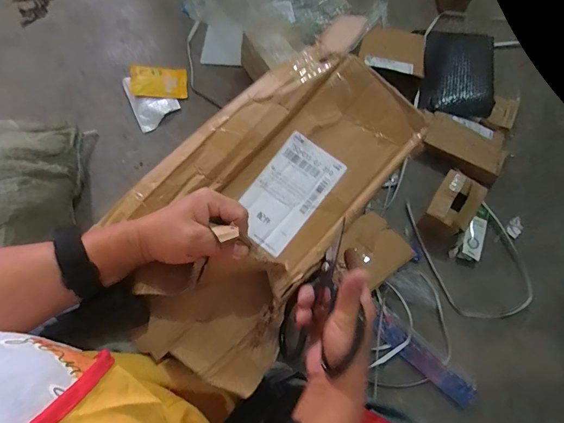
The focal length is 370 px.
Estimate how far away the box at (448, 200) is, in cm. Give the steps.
Endpoints: (469, 177), (434, 238)
Real size ≈ 16.8 cm
Size in the image = √((469 − 434)² + (238 − 177)²) = 70 px
Depth = focal length × real size / size in the image = 370 × 16.8 / 70 = 88.8 cm
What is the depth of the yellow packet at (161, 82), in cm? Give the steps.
Endpoints: (129, 80), (187, 84)
Real size ≈ 16.5 cm
Size in the image = √((187 − 129)² + (84 − 80)²) = 58 px
Depth = focal length × real size / size in the image = 370 × 16.5 / 58 = 105.3 cm
